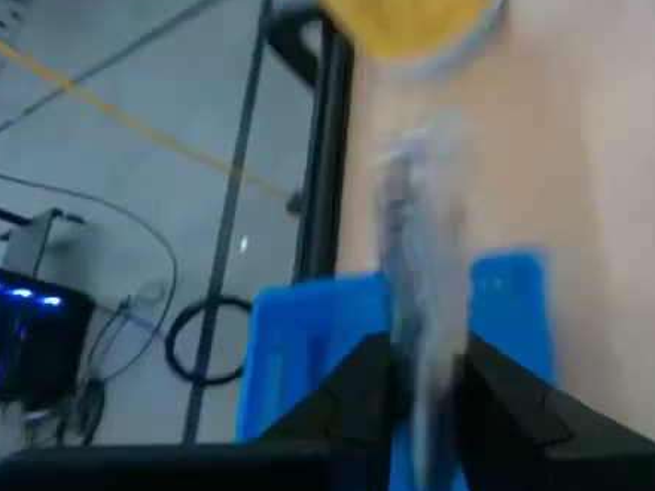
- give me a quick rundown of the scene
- The camera looks down past black gripper fingers at a light wood-toned tabletop with a container and a round item on it, with motion blur over much of the view. Off the table's dark edge is a grey floor with cables and a black device with glowing lights.
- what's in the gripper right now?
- a blurry, whitish translucent item
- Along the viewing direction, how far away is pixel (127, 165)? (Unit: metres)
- ~2.33 m
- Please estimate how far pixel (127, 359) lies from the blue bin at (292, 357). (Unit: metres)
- ~1.69 m
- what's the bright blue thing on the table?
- It's an open plastic bin.
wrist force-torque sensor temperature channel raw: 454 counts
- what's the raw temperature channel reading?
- 454 counts
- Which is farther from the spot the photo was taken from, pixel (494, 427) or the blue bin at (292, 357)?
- the blue bin at (292, 357)
